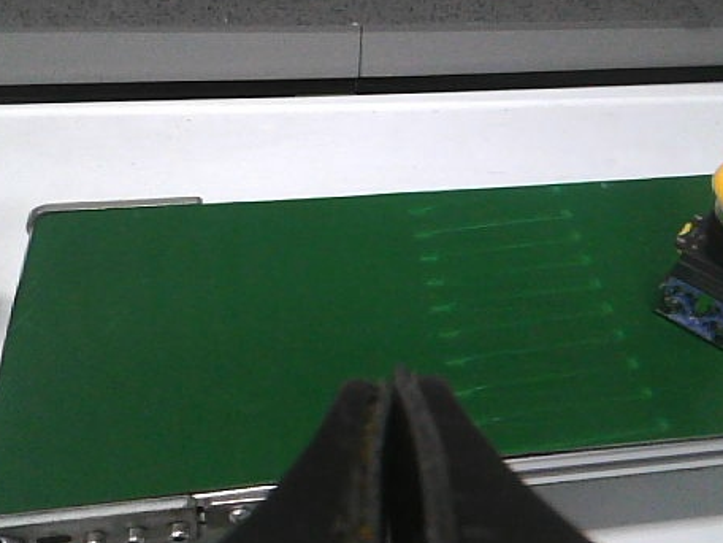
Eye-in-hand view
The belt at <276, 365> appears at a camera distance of 12.5 inches.
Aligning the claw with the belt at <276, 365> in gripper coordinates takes 1.6 inches left and 3.2 inches down.
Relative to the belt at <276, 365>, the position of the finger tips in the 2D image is lower.
